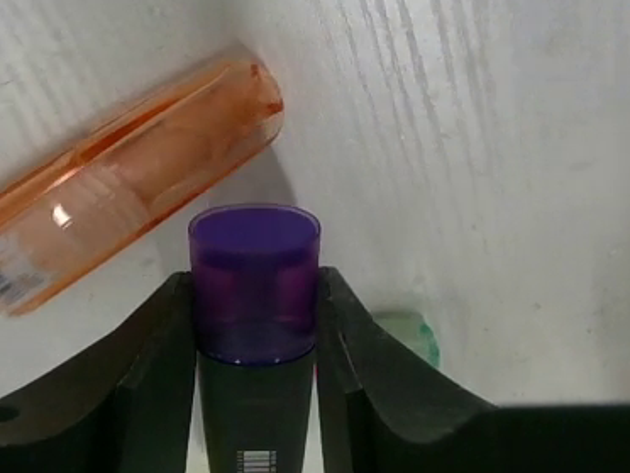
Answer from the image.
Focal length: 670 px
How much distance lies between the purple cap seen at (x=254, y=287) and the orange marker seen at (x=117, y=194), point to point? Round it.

They're about 4 centimetres apart.

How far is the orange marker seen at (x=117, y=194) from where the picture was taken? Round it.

About 14 centimetres.

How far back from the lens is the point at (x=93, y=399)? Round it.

About 8 centimetres from the camera.

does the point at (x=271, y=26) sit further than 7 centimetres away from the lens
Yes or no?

yes

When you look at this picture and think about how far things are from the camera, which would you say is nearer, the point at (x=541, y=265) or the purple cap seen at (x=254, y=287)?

The purple cap seen at (x=254, y=287) is closest.

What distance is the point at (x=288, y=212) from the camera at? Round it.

14 centimetres, roughly.

